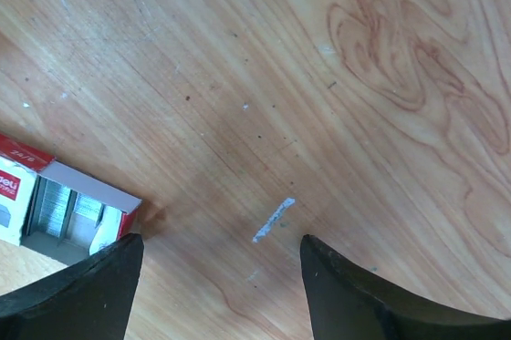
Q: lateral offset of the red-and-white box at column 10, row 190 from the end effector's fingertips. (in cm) For the red-and-white box at column 10, row 190: 7.7 centimetres left.
